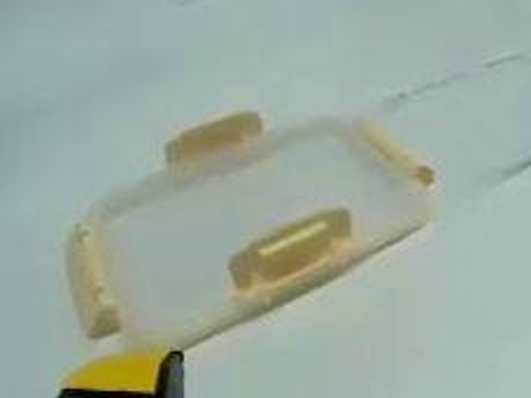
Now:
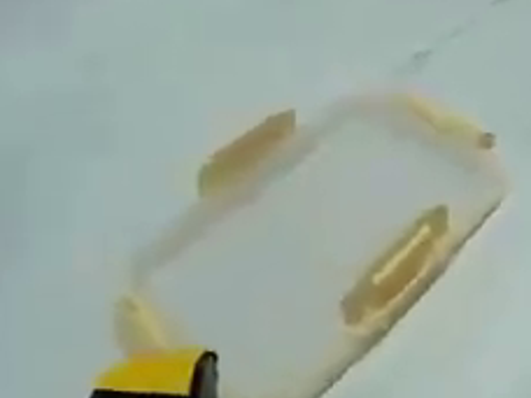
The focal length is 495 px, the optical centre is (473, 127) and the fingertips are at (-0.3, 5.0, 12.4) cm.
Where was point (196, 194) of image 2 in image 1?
[163, 164]
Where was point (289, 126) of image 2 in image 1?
[255, 126]
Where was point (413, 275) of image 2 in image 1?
[306, 263]
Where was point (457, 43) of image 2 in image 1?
[441, 91]
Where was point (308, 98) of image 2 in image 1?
[290, 112]
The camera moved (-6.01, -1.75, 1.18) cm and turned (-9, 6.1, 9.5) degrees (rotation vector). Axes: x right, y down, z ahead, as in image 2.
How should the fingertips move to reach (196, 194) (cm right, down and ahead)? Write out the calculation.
Same point in image 1: (163, 164)
Lens distortion: too large to triangulate
Estimated depth ≈ 22.2 cm
Right of the camera ≈ -14.1 cm
Down from the camera ≈ 3.4 cm
From the fingertips = (right, down, depth) - fingertips = (-14.1, 3.4, 22.2) - (-0.3, 5.0, 12.4) = (-13.8, -1.6, 9.8) cm
If I closed now, would that point be between the fingertips? no
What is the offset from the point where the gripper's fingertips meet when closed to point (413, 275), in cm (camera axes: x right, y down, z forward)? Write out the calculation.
Same point in image 1: (306, 263)
Lens distortion: large, but it has little effect on this depth
Without the rotation = (306, 263) rotated by (9, -6.1, -9.5) degrees = (271, 216)
Parallax in x = 271 - 413 = -142 px
Pixels from centre = 271 - 473 = -202 px
Depth = (focal length * move right - pixels from centre * move ahead) / parallax = (495 * (-6.01) - (-202) * 1.18) / (-142) = (-2974.95 - (-238.36)) / (-142) = -2736.59 / (-142) = 19.3 cm
Right of the camera ≈ -2.4 cm
Down from the camera ≈ 6.0 cm
From the fingertips = (right, down, depth) - fingertips = (-2.4, 6.0, 19.3) - (-0.3, 5.0, 12.4) = (-2.1, 1.0, 6.9) cm
If I closed now, would that point be between the fingertips? no
